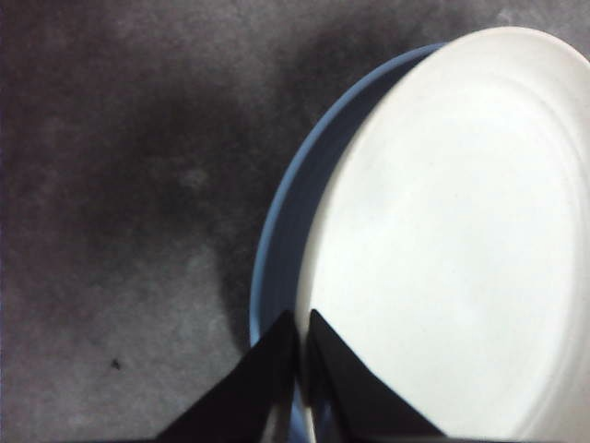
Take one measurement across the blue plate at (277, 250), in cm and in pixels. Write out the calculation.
True span ~ 12.1 cm
Edges: (250, 310), (390, 60)
Span in pixels = sqrt((390 - 250)**2 + (310 - 60)**2) = 287 px
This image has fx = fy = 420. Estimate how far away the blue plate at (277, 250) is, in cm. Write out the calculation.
Depth = focal length * true span / span in pixels = 420 * 12.1 / 287 = 17.7 cm
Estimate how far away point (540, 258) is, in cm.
20.7
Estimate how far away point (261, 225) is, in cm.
16.4
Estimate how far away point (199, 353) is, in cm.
15.9
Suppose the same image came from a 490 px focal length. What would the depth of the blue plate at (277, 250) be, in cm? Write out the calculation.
Depth = focal length * true span / span in pixels = 490 * 12.1 / 287 = 20.7 cm
